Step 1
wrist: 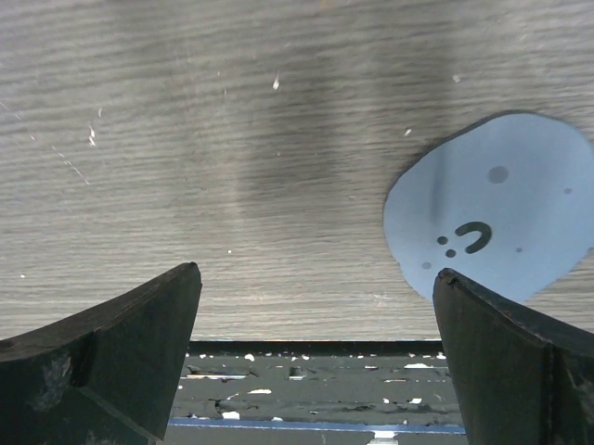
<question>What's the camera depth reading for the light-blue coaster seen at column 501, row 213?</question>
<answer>15.2 centimetres.</answer>
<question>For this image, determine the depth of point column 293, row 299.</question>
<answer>19.3 centimetres.</answer>
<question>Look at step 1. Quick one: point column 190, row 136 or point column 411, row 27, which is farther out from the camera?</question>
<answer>Point column 190, row 136.</answer>
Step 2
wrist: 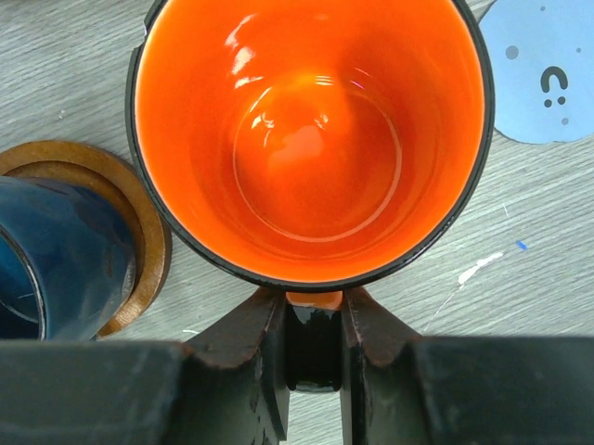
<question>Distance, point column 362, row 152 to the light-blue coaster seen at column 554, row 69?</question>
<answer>14.3 centimetres.</answer>
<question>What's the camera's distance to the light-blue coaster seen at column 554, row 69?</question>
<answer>20.5 centimetres.</answer>
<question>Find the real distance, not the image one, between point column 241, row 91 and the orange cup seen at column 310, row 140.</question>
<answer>2.9 centimetres.</answer>
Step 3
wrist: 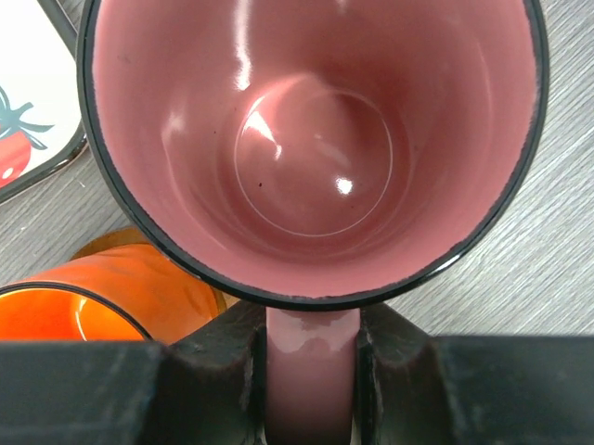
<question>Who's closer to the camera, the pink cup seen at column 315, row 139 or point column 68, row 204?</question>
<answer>The pink cup seen at column 315, row 139.</answer>
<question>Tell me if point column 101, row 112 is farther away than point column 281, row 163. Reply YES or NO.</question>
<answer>NO.</answer>
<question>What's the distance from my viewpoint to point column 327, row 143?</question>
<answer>14.7 centimetres.</answer>
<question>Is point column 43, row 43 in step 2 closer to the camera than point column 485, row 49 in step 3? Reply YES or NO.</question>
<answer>NO.</answer>
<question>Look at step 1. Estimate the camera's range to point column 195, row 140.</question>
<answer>15.8 centimetres.</answer>
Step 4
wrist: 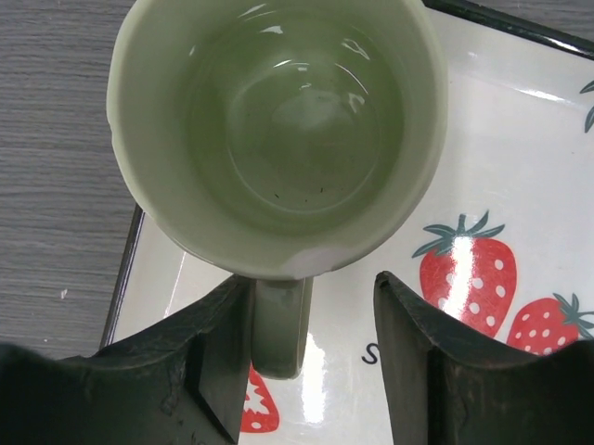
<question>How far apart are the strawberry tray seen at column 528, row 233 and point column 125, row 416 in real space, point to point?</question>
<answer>18.4 centimetres.</answer>
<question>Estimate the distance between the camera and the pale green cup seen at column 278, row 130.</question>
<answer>13.7 centimetres.</answer>
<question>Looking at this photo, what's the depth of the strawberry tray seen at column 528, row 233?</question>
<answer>18.1 centimetres.</answer>
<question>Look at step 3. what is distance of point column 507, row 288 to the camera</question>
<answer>23.7 centimetres.</answer>
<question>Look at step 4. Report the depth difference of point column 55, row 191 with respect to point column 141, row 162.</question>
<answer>10.8 centimetres.</answer>
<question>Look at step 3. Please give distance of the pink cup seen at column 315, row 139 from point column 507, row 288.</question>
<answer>16.8 centimetres.</answer>
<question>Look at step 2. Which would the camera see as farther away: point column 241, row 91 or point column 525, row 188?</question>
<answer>Point column 525, row 188.</answer>
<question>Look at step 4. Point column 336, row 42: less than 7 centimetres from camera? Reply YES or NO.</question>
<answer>NO.</answer>
